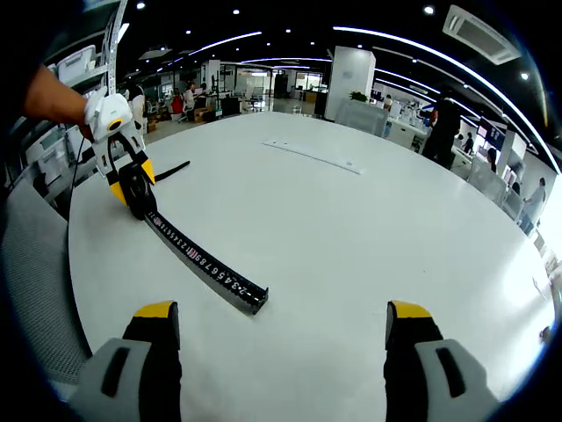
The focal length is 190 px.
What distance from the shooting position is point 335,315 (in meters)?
0.167

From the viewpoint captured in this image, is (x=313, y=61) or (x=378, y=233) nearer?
(x=378, y=233)

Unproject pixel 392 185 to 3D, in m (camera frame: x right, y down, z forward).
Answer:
(0.274, -0.082, 0.404)

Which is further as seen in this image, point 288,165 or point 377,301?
point 288,165

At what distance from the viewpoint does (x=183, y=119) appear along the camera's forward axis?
3.770 meters

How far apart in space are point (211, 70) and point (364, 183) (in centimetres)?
623.5

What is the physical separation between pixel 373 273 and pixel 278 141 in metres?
0.485

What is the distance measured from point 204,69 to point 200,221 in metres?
6.433

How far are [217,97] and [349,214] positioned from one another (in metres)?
4.966

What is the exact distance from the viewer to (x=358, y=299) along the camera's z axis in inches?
7.14

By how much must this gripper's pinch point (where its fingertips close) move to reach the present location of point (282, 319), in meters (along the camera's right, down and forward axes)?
(-0.005, 0.037, 0.036)

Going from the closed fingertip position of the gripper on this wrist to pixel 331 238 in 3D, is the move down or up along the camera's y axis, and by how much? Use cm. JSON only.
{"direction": "up", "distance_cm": 3.3}

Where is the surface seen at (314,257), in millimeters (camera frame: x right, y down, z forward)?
(39, 49, 224)

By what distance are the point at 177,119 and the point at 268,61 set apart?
3.639 meters

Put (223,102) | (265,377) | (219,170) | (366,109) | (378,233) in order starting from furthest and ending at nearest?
(223,102)
(366,109)
(219,170)
(378,233)
(265,377)

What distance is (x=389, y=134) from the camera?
7.619 feet

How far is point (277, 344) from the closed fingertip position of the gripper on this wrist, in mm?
57

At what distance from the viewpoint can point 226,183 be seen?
34.1 centimetres

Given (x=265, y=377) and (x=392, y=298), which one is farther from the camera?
(x=392, y=298)

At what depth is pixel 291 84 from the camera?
499.0cm

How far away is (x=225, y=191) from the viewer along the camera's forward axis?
0.319 meters

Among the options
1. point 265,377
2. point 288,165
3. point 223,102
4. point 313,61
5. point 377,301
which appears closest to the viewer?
point 265,377

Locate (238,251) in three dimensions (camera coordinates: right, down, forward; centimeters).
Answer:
(-5.5, 4.2, 22.1)

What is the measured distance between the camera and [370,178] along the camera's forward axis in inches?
16.38

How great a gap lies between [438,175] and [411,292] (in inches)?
25.90

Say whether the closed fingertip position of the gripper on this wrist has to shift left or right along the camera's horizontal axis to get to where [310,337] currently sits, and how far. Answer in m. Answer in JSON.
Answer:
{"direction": "right", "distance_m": 0.021}

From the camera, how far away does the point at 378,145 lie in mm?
689
